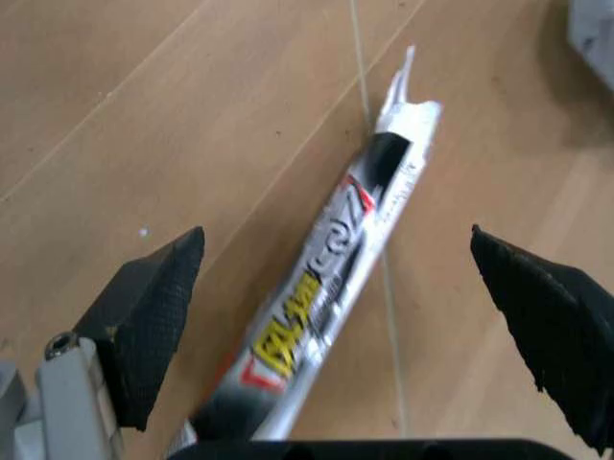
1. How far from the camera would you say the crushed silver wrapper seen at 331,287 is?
6.4 inches
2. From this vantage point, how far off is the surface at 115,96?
9.7 inches
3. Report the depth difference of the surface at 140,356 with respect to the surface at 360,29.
-6.9 inches
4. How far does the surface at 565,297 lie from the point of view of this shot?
3.1 inches
